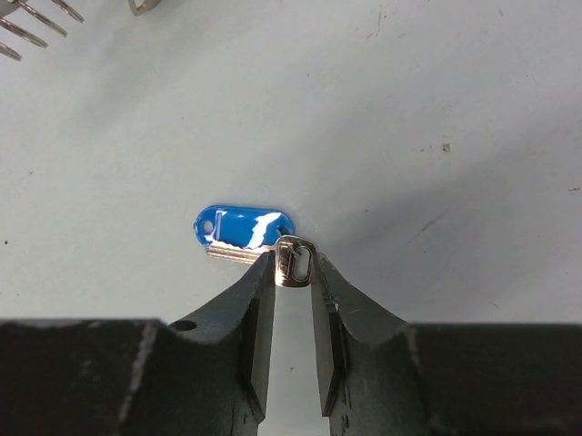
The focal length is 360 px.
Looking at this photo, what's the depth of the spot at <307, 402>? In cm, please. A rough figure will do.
17
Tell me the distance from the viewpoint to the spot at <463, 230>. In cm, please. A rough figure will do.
17
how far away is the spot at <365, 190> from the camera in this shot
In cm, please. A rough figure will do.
17
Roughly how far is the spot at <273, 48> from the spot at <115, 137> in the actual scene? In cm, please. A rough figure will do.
10
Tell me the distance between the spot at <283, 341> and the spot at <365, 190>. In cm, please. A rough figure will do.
8
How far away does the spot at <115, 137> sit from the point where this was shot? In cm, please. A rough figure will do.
19
